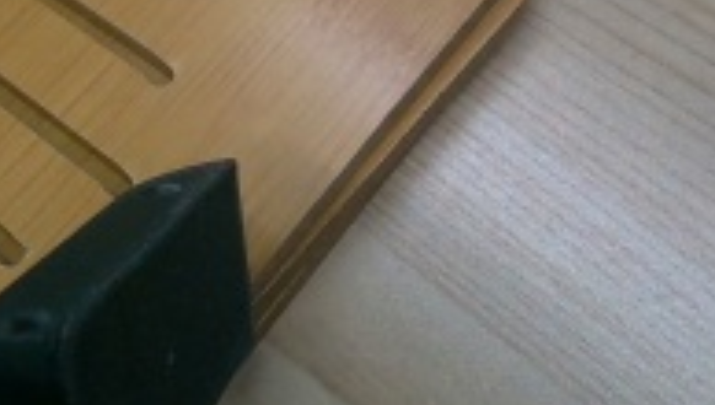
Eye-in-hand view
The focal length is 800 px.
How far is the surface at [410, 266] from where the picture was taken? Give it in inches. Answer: ~4.4 in
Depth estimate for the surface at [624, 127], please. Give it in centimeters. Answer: ~11.1 cm
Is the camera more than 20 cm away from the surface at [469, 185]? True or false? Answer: false
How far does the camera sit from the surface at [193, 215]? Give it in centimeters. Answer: ~8.1 cm
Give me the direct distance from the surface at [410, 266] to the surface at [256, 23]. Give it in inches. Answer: ~1.7 in
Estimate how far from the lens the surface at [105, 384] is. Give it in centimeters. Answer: ~6.7 cm
